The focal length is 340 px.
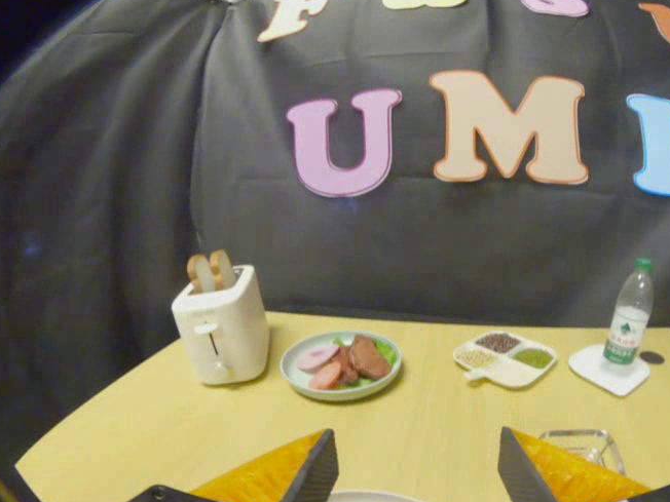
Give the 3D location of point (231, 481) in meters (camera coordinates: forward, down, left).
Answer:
(0.083, 0.083, 0.042)

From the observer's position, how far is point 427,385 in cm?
45.2

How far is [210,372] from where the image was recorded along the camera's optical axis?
0.524 m

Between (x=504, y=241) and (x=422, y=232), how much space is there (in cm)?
17.5

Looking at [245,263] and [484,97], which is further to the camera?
[245,263]

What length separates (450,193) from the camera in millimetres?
662

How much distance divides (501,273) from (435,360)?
28.2 cm

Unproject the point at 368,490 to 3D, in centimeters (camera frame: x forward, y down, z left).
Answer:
(24.9, 26.4, -1.5)

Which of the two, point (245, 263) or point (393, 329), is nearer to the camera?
point (393, 329)

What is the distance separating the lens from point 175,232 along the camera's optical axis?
3.103 feet

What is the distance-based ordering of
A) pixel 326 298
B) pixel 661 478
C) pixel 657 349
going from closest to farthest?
pixel 661 478
pixel 657 349
pixel 326 298

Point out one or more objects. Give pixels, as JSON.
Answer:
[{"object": "wire cutlery holder", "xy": [586, 446]}]

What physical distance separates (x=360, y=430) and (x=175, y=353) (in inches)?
19.00

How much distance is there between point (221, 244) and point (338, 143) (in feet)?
1.497

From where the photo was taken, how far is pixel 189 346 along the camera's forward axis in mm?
519

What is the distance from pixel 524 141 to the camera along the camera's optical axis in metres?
0.574

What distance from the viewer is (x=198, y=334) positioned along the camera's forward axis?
506 mm

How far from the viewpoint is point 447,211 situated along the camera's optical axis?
0.673 meters
